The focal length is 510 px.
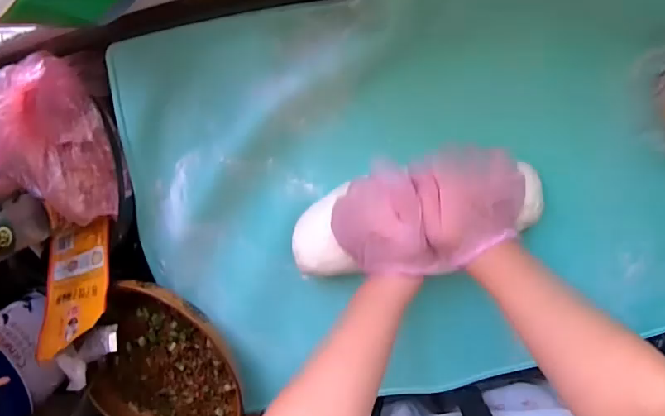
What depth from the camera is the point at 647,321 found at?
0.531 metres

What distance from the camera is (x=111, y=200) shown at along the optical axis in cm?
52.3

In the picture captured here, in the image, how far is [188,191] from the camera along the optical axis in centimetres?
56.4

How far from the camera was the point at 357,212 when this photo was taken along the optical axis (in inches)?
18.05

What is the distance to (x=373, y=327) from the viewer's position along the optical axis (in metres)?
0.434

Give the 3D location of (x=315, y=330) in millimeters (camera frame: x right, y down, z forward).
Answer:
(-22, 141, 583)

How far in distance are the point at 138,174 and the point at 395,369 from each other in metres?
0.356

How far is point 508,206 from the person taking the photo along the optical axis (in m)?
0.461

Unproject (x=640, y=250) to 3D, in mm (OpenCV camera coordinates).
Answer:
(354, 53, 513)

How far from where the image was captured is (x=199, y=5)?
0.467 metres

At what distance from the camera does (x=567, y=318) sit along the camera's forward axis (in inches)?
14.30

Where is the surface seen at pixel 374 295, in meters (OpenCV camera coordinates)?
(0.036, 0.078, 0.453)

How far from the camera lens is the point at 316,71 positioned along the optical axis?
1.541 ft

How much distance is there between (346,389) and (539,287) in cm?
18.1

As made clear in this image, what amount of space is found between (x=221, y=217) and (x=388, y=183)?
218mm
